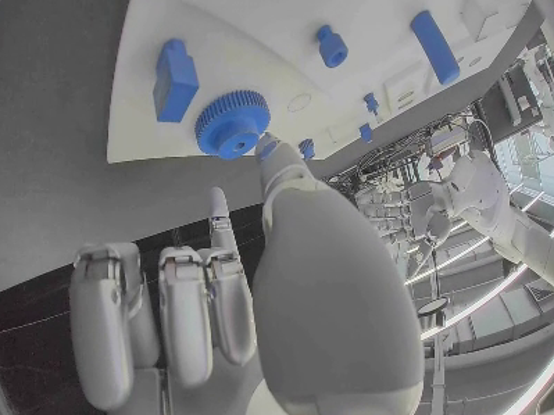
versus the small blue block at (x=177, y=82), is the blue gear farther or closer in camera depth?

Farther.

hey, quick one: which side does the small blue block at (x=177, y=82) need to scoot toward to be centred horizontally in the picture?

Right.

